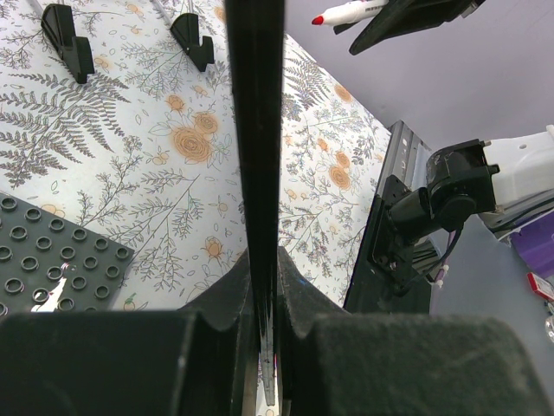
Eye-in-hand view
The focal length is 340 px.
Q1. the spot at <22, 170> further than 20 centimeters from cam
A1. yes

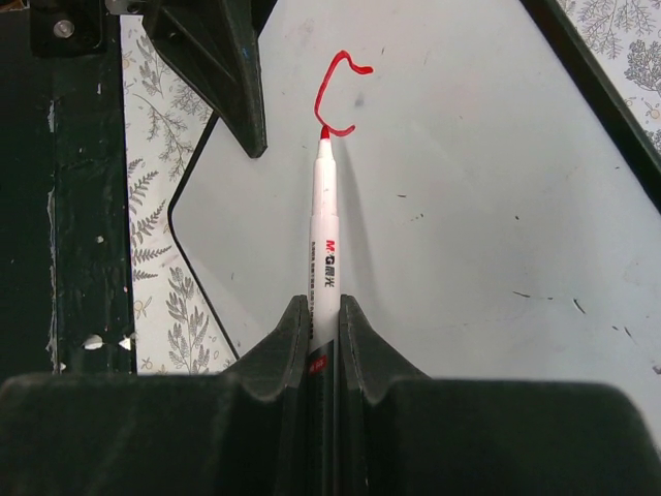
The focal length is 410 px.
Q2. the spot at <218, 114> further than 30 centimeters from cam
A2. no

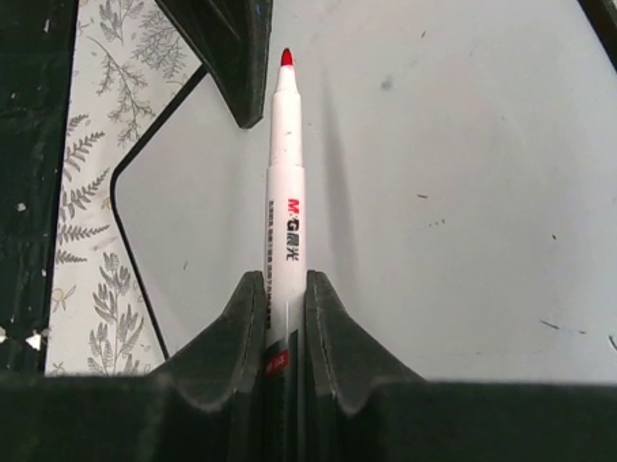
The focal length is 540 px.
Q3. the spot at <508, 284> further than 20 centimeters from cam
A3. no

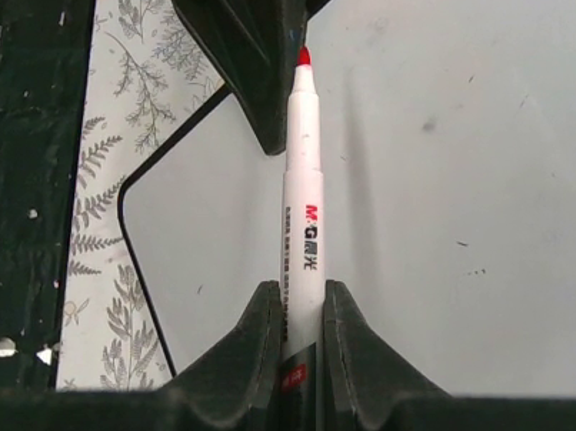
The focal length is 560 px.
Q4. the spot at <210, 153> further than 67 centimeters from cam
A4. no

